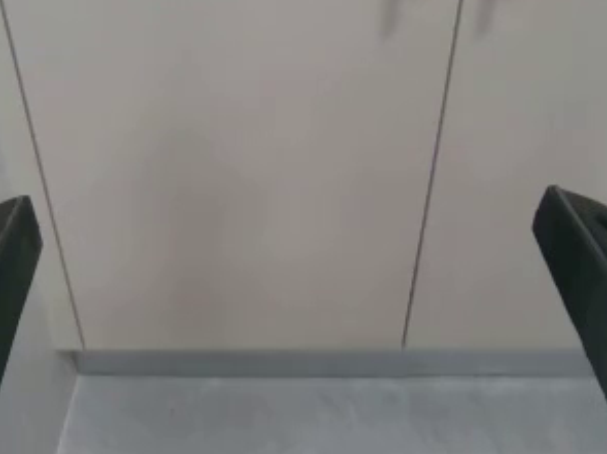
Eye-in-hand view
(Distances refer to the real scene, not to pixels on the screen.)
pixel (482, 335) / pixel (426, 222) distance: 196 mm.
sensor-to-pixel (293, 109) distance: 637 mm.
pixel (515, 148) depth estimate: 684 mm.
closer to camera (pixel (237, 372) vs pixel (350, 83)): Pixel (350, 83).
